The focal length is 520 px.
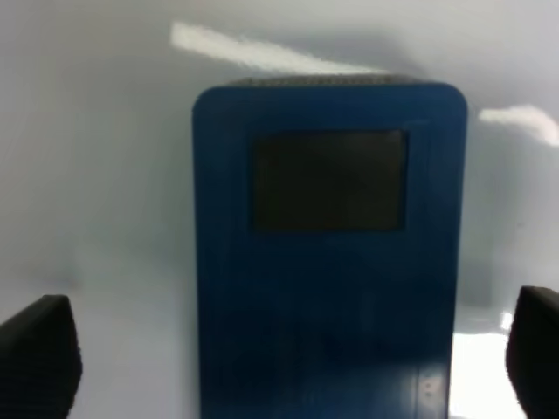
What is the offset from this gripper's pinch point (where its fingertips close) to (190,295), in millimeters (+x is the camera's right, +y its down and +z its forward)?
(-28, -9, 20)

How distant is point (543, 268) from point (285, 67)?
8.2 cm

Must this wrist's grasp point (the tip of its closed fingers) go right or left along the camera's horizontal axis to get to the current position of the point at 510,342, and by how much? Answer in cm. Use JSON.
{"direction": "right", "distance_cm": 4.9}

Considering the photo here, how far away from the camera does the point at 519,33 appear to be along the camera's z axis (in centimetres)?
12.8

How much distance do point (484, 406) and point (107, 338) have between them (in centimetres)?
10.2

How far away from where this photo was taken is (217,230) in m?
0.105

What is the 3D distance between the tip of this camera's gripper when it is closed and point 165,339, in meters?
0.040

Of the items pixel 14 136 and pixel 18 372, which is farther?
pixel 14 136

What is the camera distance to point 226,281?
107mm

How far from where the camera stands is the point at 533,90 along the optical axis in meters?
0.129

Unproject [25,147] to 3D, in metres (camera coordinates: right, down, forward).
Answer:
(-0.065, -0.017, 0.136)

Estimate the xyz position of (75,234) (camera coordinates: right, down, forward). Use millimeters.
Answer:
(-53, 6, 139)

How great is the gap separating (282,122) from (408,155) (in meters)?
0.025

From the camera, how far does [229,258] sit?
10.6 cm

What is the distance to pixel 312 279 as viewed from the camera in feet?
0.348

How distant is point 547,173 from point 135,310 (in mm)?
110

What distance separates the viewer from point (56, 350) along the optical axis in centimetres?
10.9

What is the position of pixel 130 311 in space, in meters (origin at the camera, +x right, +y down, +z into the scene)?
(-0.039, 0.026, 0.140)

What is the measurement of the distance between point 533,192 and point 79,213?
11.5 centimetres

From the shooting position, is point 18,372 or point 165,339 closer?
point 18,372

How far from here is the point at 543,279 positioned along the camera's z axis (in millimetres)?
134

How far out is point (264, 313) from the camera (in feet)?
0.353

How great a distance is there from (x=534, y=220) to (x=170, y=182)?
9.2 cm
